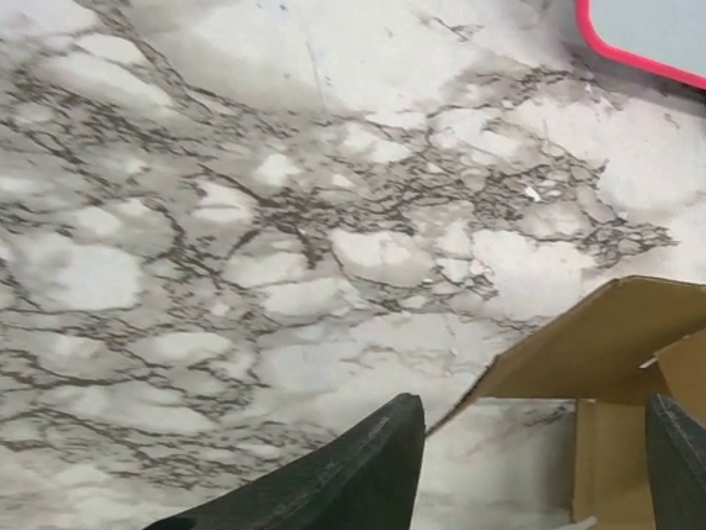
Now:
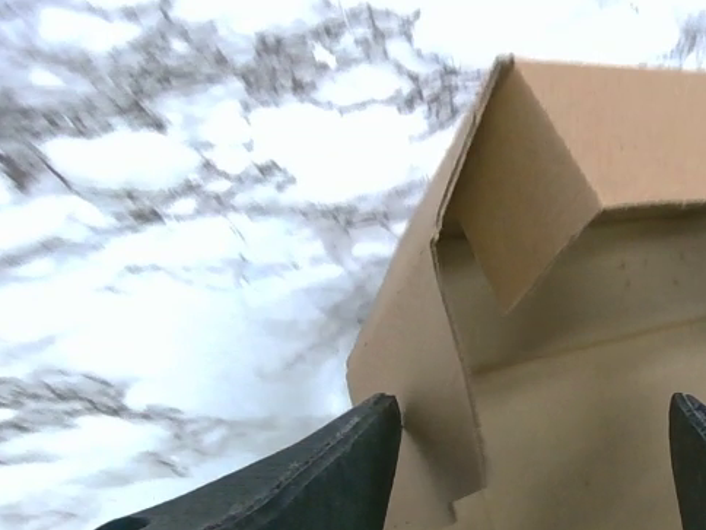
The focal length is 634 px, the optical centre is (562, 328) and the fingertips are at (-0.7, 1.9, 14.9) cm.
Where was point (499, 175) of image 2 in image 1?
out of view
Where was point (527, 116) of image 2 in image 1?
out of view
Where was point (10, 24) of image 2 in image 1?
[329, 136]
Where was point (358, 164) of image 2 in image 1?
[543, 286]
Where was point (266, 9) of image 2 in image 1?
[497, 147]
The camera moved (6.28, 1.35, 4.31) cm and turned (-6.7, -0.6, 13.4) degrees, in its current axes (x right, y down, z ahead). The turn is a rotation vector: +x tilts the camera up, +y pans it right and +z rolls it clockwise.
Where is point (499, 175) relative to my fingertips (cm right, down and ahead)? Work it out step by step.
Match in image 1: out of view, so can't triangulate
Estimated depth ≈ 15.6 cm
Right of the camera = (x - centre x) * depth / focal length = (499 - 562) * 15.6 / 634 = -1.6 cm
Down from the camera = (y - centre y) * depth / focal length = (175 - 328) * 15.6 / 634 = -3.8 cm
Offset = (right, down, depth) - fingertips = (-1.6, -3.8, 15.6) - (-0.7, 1.9, 14.9) = (-0.9, -5.7, 0.7) cm
Between the fingers? no
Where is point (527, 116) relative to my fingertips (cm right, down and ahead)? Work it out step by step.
Match in image 1: out of view, so can't triangulate
Estimated depth ≈ 14.4 cm
Right of the camera = (x - centre x) * depth / focal length = (527 - 562) * 14.4 / 634 = -0.8 cm
Down from the camera = (y - centre y) * depth / focal length = (116 - 328) * 14.4 / 634 = -4.8 cm
Offset = (right, down, depth) - fingertips = (-0.8, -4.8, 14.4) - (-0.7, 1.9, 14.9) = (-0.1, -6.7, -0.5) cm
Between the fingers? no
